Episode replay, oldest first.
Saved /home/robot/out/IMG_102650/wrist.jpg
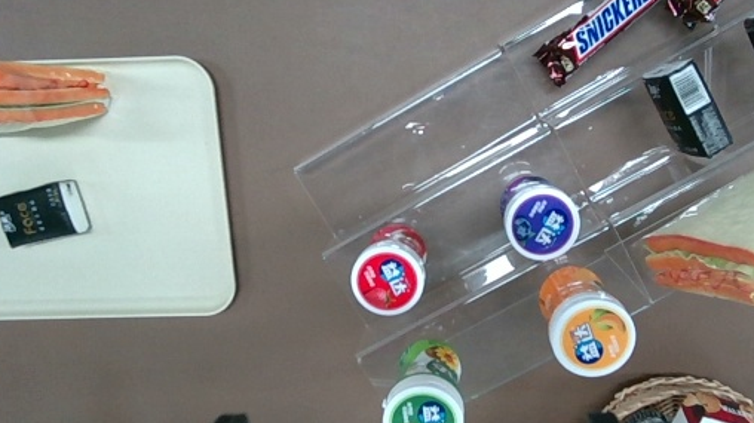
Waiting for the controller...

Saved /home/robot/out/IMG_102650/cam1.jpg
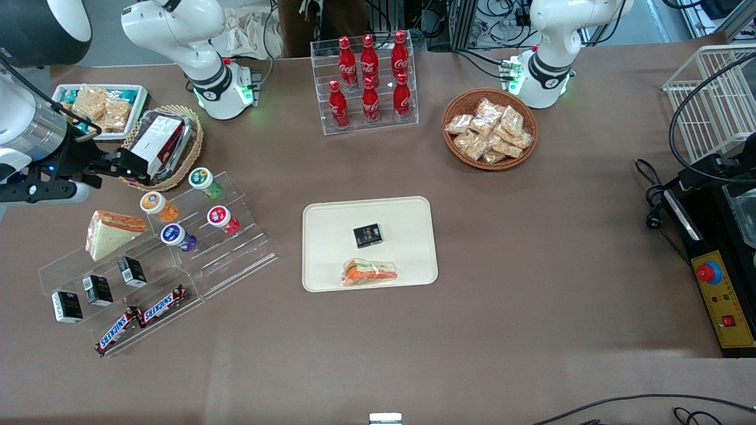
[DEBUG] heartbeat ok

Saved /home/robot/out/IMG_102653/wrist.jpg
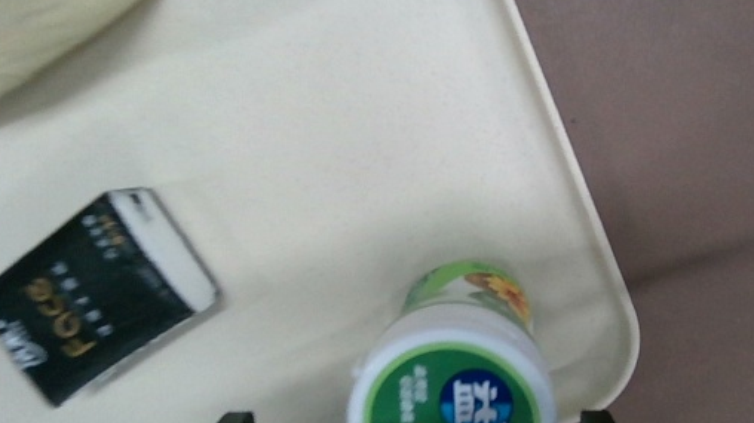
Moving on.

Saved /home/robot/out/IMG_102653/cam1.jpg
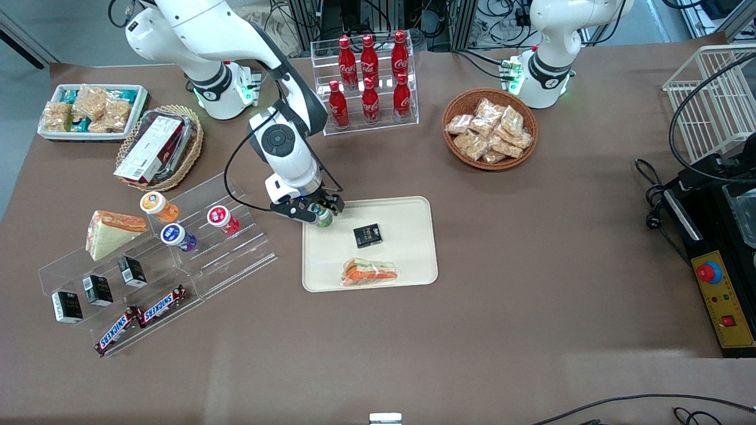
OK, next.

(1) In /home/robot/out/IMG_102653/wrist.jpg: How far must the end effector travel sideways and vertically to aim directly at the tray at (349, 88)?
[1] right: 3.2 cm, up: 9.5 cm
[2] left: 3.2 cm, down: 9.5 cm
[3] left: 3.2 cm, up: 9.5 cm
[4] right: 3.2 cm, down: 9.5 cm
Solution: [3] left: 3.2 cm, up: 9.5 cm
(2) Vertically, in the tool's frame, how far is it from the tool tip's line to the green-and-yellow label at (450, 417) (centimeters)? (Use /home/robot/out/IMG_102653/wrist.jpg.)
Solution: Up: 0.4 cm.
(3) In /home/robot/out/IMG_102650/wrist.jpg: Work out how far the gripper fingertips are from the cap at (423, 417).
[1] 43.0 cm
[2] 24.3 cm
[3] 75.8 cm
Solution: [2] 24.3 cm
